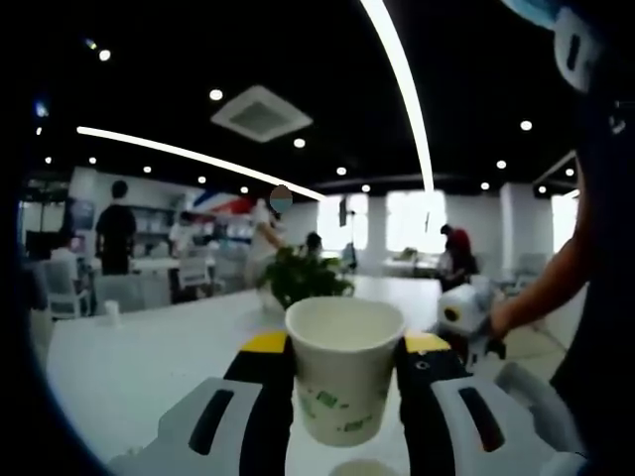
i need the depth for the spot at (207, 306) 0.92 meters.
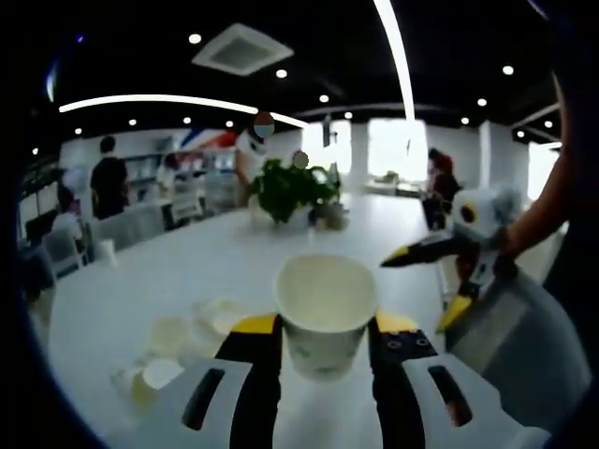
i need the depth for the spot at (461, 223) 0.22 meters.
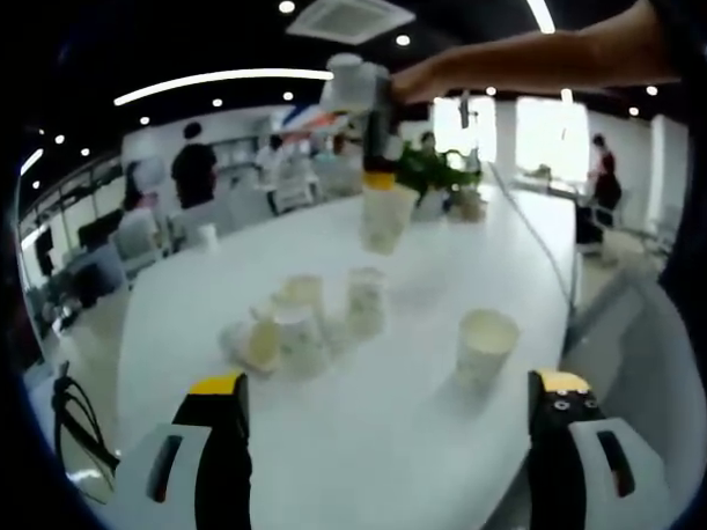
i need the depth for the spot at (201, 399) 0.08 meters.
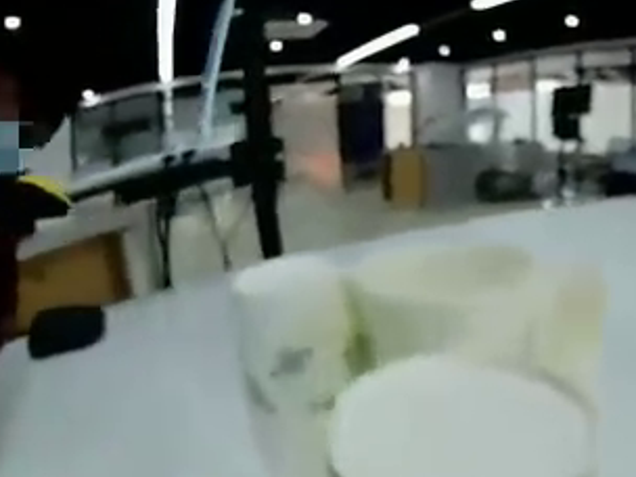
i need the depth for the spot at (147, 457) 0.20 meters.
